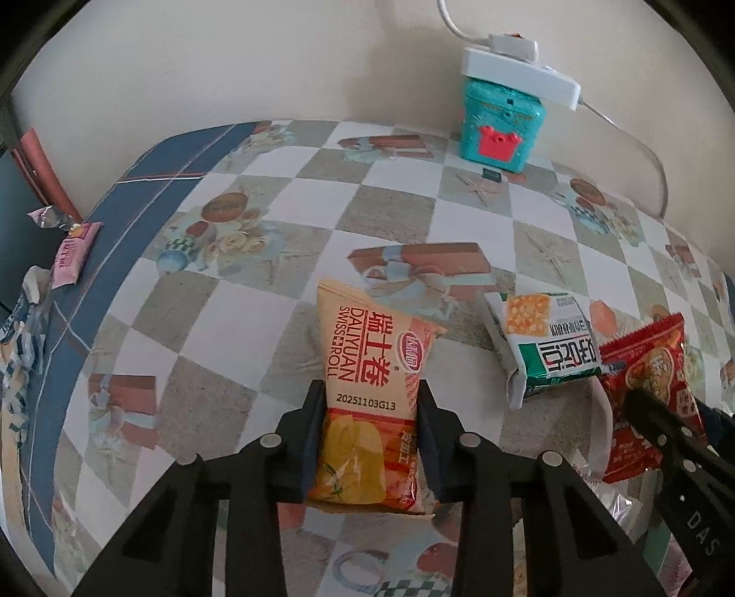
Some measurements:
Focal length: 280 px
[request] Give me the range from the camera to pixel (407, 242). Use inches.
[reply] Approx. 7.6 in.
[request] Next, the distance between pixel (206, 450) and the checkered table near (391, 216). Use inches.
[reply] Approx. 8.0 in.
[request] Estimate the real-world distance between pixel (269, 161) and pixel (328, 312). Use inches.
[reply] Approx. 9.1 in.
